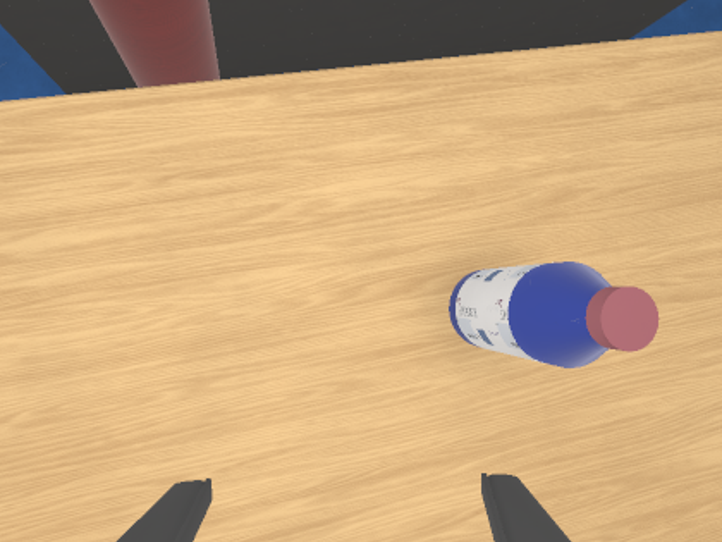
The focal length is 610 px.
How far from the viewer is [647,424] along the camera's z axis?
1.542 ft

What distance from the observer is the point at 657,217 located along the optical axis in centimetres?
47.8

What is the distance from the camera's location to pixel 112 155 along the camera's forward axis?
1.340ft

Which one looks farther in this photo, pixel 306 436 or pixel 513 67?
pixel 513 67

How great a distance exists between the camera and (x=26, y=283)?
39.7 cm

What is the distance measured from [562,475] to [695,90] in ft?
1.08

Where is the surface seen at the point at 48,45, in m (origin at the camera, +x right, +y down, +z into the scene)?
(-0.525, -0.380, 1.042)

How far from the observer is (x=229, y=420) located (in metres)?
0.42

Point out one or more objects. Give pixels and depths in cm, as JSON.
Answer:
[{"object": "bottle", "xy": [552, 314], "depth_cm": 30.6}]

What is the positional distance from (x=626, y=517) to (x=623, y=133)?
29.9cm

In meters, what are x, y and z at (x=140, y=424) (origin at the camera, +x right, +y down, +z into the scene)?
(-0.144, 0.099, 0.406)

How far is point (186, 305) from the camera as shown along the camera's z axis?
16.28 inches

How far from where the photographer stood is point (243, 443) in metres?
0.42

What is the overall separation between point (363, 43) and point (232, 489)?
1.05 meters

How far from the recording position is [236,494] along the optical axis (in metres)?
0.41
